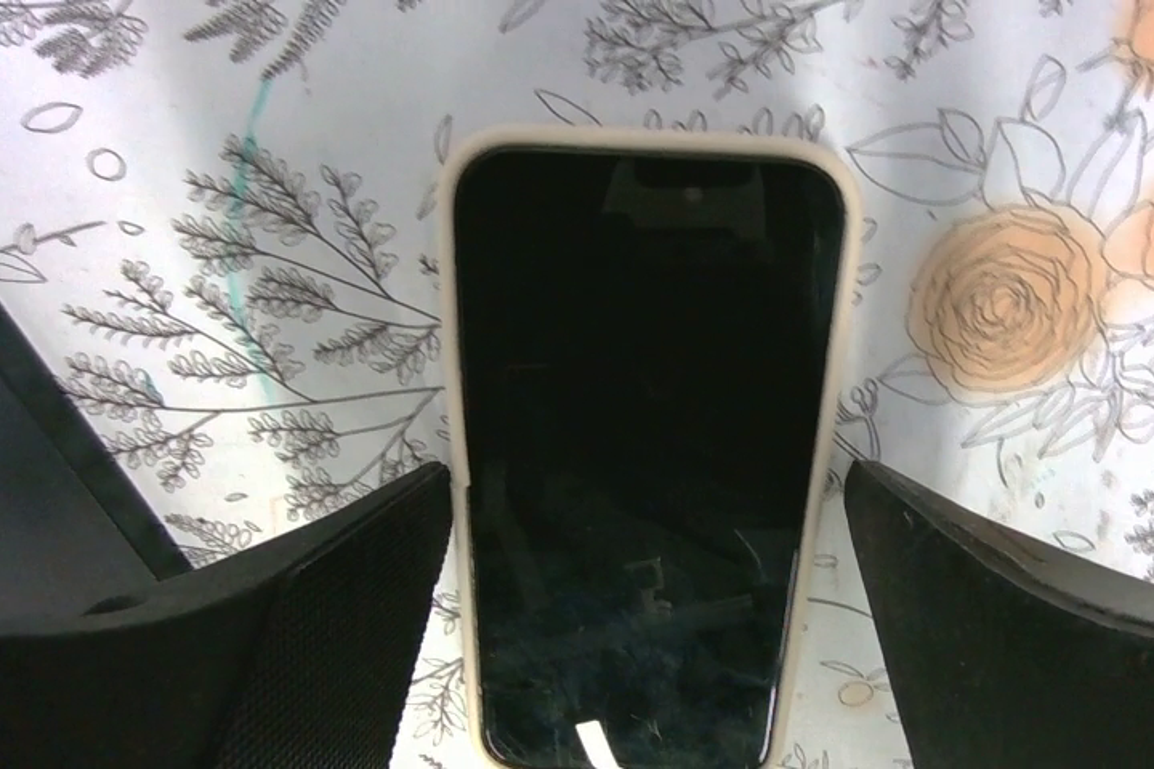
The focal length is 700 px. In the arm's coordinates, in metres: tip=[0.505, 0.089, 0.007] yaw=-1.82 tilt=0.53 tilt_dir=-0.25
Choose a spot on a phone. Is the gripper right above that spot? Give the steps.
Phone: at (649, 249)
Where the gripper would land: (650, 477)
Gap right in the picture ≈ 0.000 m
Gap up in the picture ≈ 0.049 m
Picture right, in the arm's axes = (cos(yaw), sin(yaw)) = (cos(-1.82), sin(-1.82)) = (-0.247, -0.969)
Picture up, in the arm's axes = (-sin(yaw), cos(yaw)) = (0.969, -0.247)
Move = gap right × picture right + gap up × picture up = 0.000 × (-0.247, -0.969) + 0.049 × (0.969, -0.247) = (0.047, -0.012) m
New position = tip + move = (0.505, 0.089) + (0.047, -0.012) = (0.552, 0.077) m
Length of the move = √(0.047² + (-0.012)²) = 0.049 m
Lined up (within 0.02 m)? 0.049 ≥ 0.02, so no
